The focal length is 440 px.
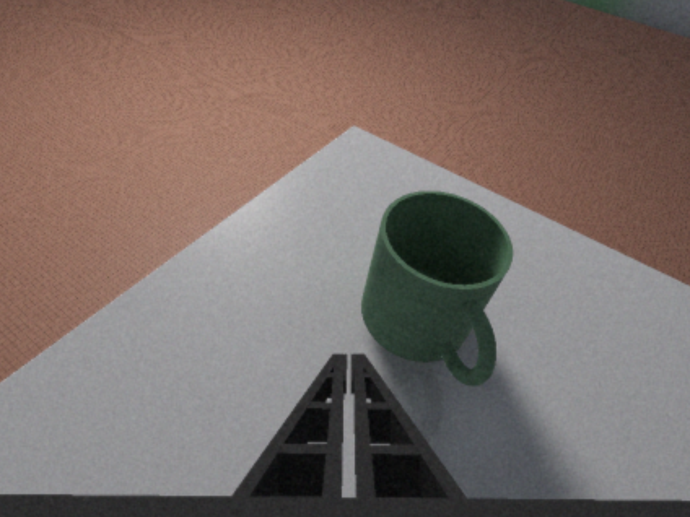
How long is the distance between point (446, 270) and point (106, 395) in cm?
24.8

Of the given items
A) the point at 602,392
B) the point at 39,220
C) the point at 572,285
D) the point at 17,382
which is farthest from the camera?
the point at 39,220

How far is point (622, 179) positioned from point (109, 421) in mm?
2334

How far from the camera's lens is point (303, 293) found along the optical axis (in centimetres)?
33.5

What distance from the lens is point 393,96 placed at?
2.299m

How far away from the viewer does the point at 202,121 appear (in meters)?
1.954

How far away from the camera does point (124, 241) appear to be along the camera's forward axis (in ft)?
4.790

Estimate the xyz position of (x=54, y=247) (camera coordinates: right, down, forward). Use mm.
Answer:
(-940, -37, 1410)

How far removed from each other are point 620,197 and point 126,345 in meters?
2.176

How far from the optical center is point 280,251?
0.359 meters

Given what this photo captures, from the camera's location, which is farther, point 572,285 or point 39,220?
point 39,220

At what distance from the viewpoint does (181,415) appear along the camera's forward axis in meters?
0.269

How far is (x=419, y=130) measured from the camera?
2.109 metres

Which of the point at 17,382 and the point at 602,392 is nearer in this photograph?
the point at 17,382

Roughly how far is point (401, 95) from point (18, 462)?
2357mm

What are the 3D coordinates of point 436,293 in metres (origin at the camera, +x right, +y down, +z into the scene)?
(0.052, 0.019, 0.250)

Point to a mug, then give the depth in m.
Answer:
(425, 304), 0.261 m

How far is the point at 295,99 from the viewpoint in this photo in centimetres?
216.4
